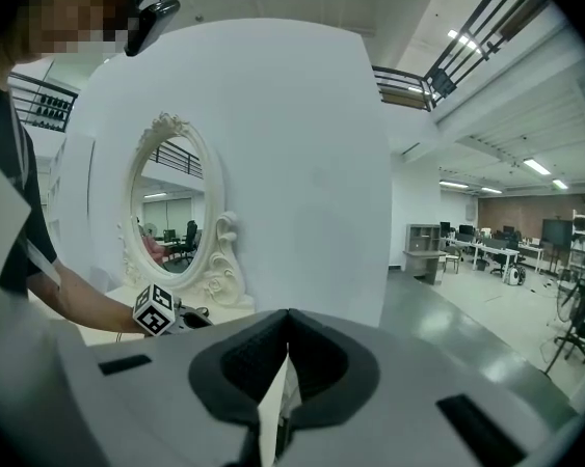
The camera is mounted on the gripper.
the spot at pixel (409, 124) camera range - 76.4 inches
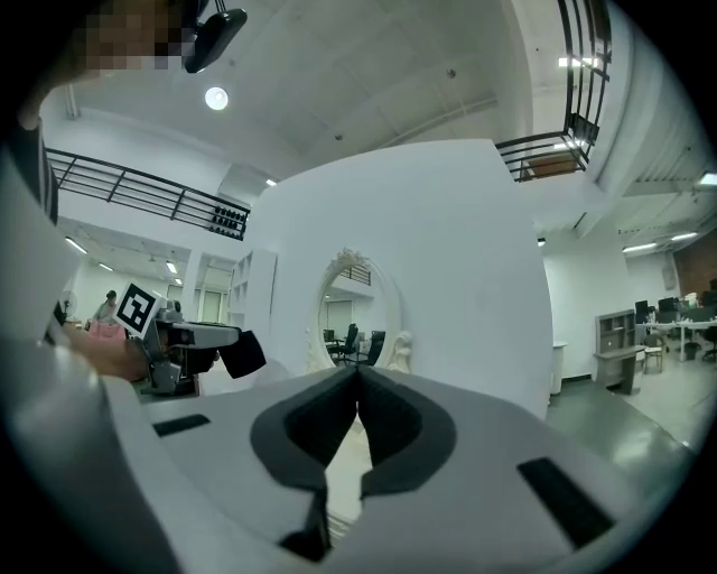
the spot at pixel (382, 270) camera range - 29.5 inches
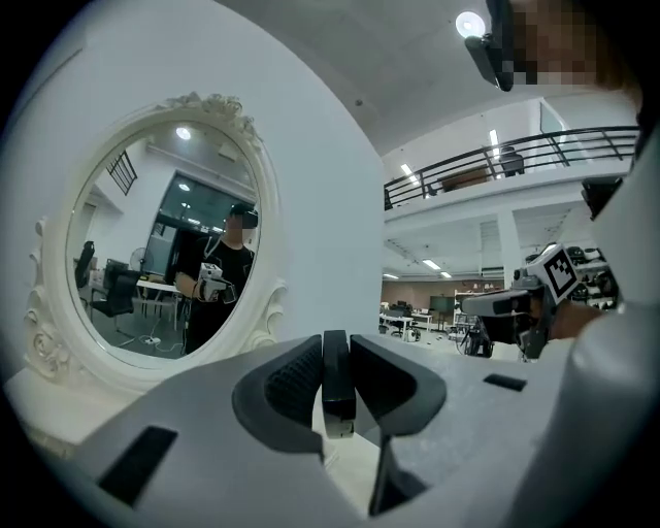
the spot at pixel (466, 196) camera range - 72.1 inches
